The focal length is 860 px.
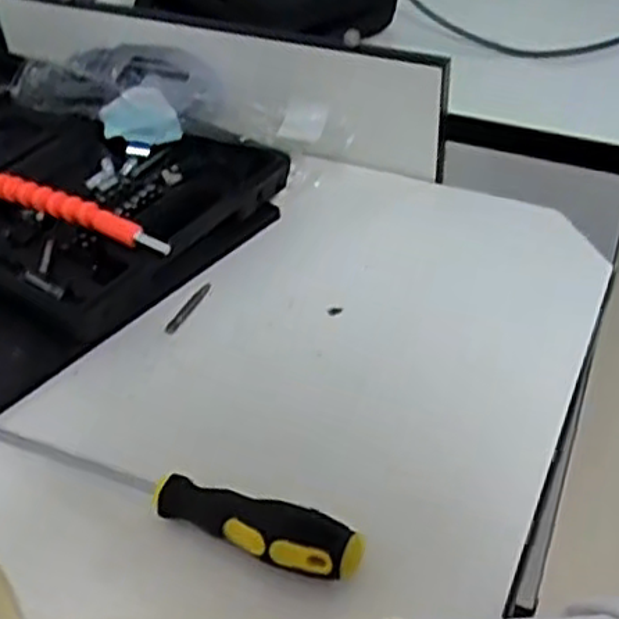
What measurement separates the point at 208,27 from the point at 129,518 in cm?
39.0

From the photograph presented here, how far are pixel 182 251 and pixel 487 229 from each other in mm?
227

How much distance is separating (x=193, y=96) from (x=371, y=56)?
0.14 metres

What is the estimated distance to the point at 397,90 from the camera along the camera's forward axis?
0.61 m

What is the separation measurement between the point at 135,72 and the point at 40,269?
0.19m

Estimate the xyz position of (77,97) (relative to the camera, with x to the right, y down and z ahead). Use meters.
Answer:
(-0.176, -0.160, 0.650)

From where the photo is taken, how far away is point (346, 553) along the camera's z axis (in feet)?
1.28

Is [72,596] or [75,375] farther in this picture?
[75,375]

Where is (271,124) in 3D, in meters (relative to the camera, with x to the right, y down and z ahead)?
(-0.028, -0.137, 0.629)

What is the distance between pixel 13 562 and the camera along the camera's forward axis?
0.42 m

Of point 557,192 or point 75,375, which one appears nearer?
point 75,375

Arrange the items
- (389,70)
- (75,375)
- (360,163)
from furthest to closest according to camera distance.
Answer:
(360,163), (389,70), (75,375)

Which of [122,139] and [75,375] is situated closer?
[75,375]

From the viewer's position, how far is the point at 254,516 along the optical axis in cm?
40.4

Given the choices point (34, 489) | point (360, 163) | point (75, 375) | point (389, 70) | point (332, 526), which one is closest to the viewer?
point (332, 526)

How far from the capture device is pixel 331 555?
385 millimetres

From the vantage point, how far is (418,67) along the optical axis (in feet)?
1.92

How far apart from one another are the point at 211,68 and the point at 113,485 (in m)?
0.34

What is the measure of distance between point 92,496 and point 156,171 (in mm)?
282

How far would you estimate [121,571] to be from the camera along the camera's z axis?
414mm

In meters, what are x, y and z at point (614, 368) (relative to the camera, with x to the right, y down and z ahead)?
(0.533, 0.103, 1.491)

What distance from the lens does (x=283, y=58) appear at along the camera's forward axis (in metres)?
0.64

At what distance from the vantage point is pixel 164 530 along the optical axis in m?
0.42
